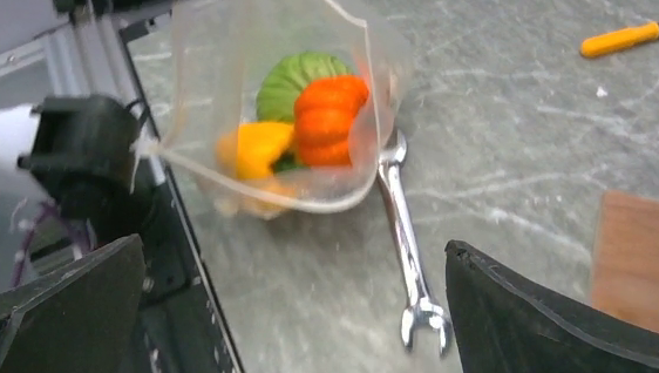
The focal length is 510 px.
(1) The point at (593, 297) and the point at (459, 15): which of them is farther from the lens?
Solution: I think the point at (459, 15).
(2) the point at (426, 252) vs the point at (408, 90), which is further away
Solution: The more distant is the point at (408, 90).
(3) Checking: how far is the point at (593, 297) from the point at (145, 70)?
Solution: Roughly 51.6cm.
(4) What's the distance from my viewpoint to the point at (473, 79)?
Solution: I'd estimate 54.9cm.
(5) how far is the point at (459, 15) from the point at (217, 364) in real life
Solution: Somewhere around 45.6cm.
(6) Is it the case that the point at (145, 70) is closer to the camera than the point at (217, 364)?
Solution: No
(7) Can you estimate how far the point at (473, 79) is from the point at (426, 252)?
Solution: Around 20.6cm, point to point.
